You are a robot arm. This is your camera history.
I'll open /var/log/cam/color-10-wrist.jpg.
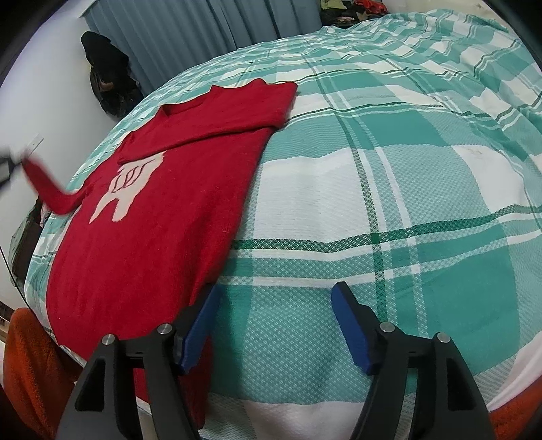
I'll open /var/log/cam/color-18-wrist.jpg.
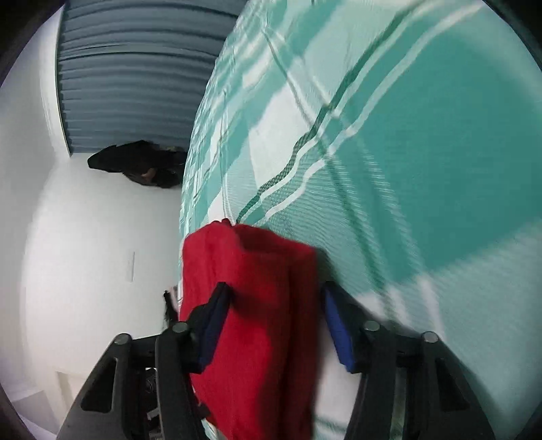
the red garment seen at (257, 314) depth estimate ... 9.8 cm.
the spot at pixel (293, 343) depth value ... 9.1 cm.
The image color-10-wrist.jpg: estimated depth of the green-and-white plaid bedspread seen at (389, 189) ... 11.9 cm.
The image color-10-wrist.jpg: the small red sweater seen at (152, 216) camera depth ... 15.5 cm.
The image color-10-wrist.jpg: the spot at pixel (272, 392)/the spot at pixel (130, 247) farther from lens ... The spot at pixel (130, 247).
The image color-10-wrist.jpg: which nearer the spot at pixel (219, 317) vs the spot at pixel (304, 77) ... The spot at pixel (219, 317).
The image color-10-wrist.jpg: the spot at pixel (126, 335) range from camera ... 10.4 cm.
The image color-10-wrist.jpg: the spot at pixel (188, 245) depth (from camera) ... 13.0 cm.
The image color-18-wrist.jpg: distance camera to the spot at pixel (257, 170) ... 16.2 cm.
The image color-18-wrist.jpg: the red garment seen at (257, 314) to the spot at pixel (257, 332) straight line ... 0.9 cm.
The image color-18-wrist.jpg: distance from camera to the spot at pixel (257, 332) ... 9.6 cm.
